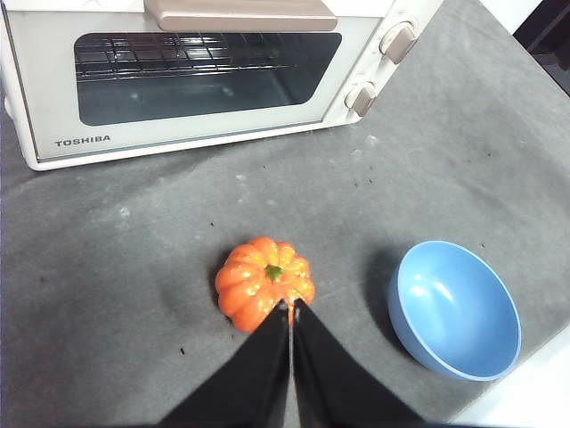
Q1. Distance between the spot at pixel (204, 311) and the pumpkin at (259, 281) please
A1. 5.9 centimeters.

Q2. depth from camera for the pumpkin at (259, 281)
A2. 33.3 centimeters.

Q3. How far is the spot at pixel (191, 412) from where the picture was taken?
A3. 7.1 centimeters.

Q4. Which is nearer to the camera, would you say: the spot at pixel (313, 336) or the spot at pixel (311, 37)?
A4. The spot at pixel (313, 336).

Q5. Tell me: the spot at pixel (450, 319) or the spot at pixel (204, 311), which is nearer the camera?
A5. The spot at pixel (204, 311).

